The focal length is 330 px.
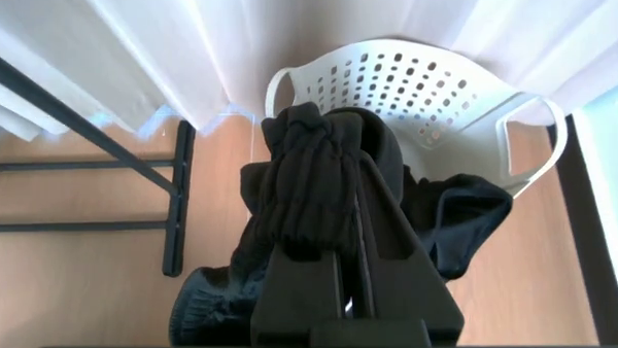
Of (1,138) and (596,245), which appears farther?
(1,138)

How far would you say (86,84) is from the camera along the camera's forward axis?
70.1 centimetres

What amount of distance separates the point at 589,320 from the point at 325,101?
2.711 ft

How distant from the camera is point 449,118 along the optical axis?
0.758m

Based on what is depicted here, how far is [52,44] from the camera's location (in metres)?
0.596

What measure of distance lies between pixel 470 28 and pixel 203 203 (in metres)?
0.723

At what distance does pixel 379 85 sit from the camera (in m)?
0.776

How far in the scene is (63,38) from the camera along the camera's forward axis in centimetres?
60.2

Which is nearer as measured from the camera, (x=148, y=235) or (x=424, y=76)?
(x=424, y=76)

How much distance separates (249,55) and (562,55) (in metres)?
0.602

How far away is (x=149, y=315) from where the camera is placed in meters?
0.797

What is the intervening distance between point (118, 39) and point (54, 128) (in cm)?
48.0

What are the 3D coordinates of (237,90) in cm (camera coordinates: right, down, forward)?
(-17.8, -20.9, 83.0)

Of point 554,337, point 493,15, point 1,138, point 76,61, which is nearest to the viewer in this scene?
point 493,15

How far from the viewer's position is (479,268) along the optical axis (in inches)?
33.10

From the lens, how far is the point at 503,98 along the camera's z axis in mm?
613

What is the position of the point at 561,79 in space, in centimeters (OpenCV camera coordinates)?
(54.5, -20.3, 70.8)

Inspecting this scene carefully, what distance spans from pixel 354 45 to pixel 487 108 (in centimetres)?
28.9

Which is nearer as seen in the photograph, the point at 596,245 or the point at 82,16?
the point at 82,16

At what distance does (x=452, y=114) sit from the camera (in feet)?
2.429

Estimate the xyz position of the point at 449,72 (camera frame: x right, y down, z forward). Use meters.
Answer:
(0.286, -0.206, 0.674)

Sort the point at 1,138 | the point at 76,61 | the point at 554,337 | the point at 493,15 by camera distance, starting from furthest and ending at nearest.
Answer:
the point at 1,138 > the point at 554,337 > the point at 76,61 > the point at 493,15

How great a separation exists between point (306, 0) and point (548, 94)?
0.606 meters
